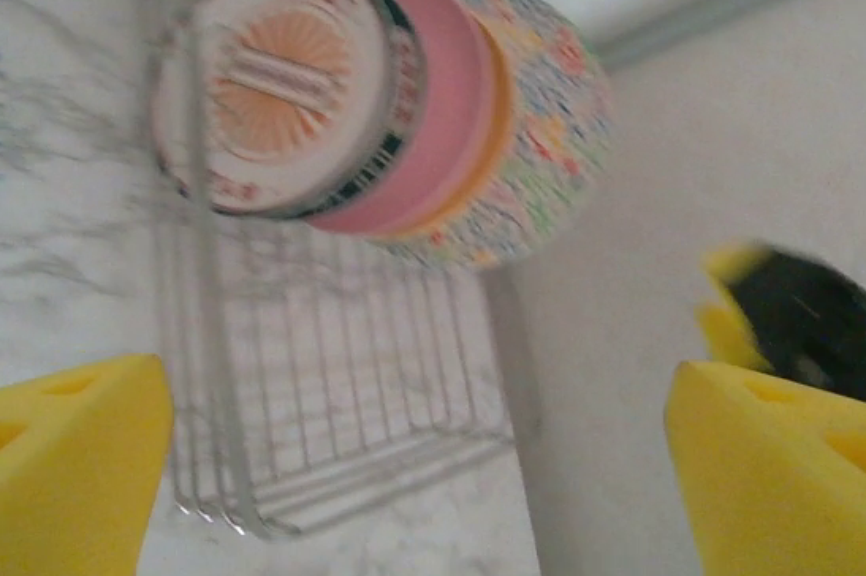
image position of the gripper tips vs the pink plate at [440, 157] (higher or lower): lower
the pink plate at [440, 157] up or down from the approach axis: down
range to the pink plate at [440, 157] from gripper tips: 322 mm
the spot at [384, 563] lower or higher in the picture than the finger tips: lower
